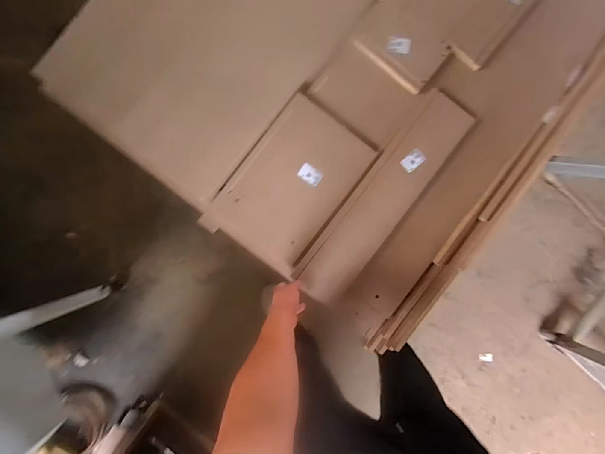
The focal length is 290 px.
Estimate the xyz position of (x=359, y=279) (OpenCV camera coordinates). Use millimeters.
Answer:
(161, 149, 832)

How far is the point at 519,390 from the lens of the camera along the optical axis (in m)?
1.334

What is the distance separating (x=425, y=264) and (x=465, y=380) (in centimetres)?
86.0

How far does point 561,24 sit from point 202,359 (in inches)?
69.65

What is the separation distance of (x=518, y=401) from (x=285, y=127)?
62.05 inches

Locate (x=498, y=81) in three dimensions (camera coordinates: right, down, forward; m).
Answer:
(0.598, -0.442, 0.893)

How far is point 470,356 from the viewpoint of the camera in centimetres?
134.6

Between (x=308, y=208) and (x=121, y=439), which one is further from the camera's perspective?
(x=121, y=439)

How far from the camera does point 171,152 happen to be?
31.99 inches

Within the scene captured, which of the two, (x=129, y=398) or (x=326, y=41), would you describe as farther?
(x=129, y=398)

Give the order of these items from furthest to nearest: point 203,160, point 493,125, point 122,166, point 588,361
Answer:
point 122,166
point 588,361
point 493,125
point 203,160

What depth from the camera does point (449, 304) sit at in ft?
4.416

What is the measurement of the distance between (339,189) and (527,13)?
28.00 inches

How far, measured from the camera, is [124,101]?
0.849 m

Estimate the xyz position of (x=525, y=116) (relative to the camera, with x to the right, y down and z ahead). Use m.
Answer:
(0.667, -0.331, 0.875)

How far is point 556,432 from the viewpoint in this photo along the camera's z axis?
1.352 metres

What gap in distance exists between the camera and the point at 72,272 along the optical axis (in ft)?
5.058

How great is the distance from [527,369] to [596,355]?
0.253 metres

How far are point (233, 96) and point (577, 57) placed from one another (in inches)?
38.84

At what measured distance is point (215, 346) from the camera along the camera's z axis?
4.668 feet

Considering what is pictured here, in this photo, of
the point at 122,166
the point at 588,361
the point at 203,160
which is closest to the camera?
the point at 203,160

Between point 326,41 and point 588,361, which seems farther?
point 588,361

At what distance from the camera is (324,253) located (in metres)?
0.826
